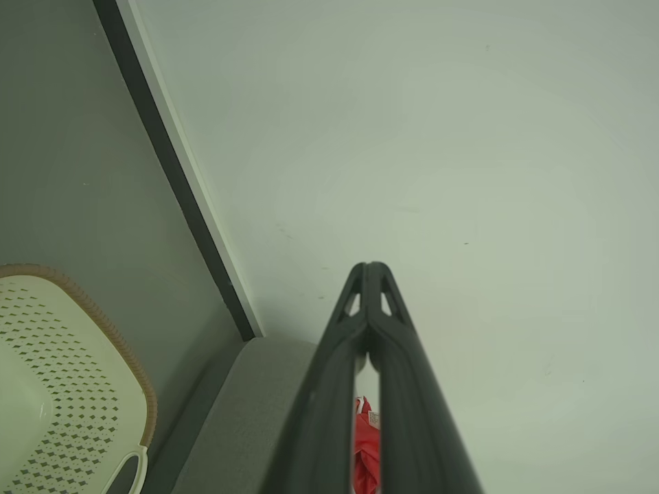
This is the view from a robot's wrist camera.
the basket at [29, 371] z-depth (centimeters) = 43.6
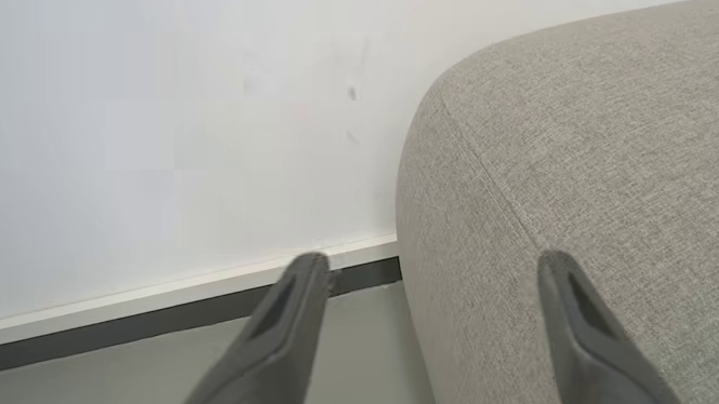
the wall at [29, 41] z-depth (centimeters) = 47.6
